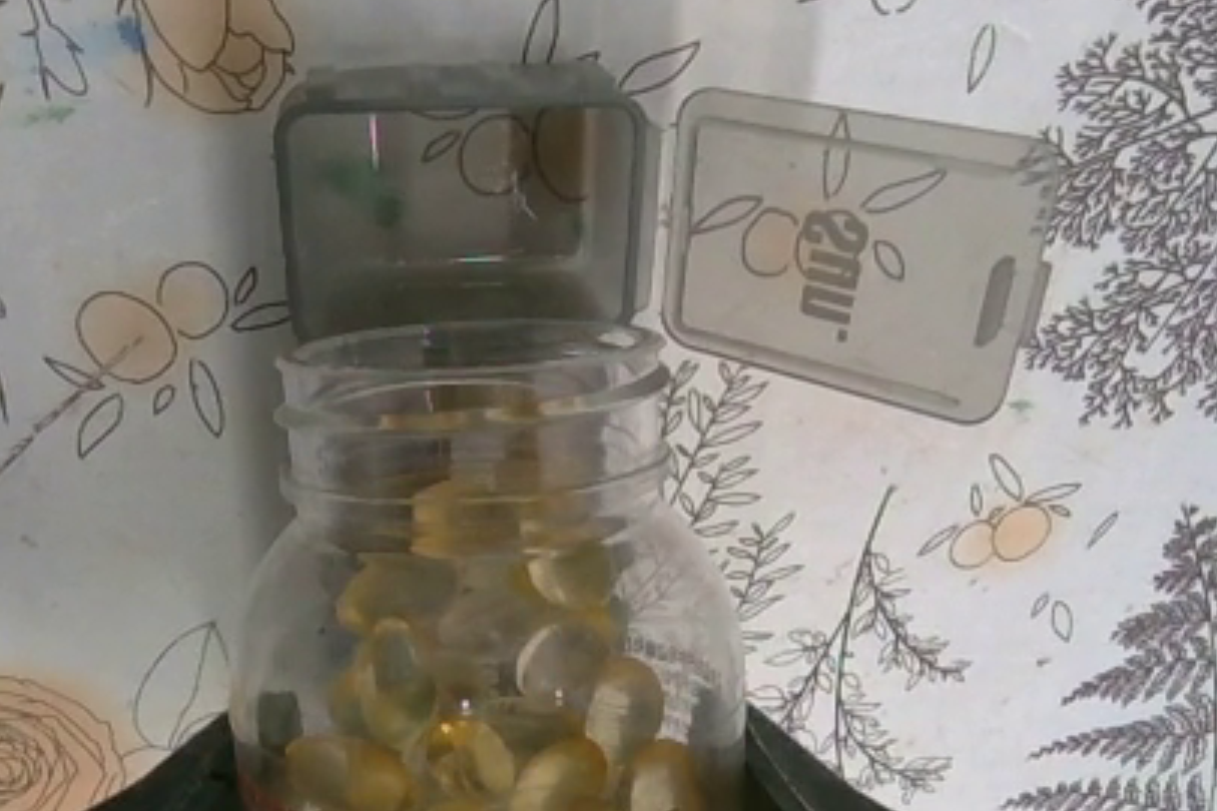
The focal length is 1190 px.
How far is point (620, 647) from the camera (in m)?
0.103
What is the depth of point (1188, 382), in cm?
17.2
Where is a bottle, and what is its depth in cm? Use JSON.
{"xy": [491, 659], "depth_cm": 10.0}
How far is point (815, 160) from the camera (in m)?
0.114
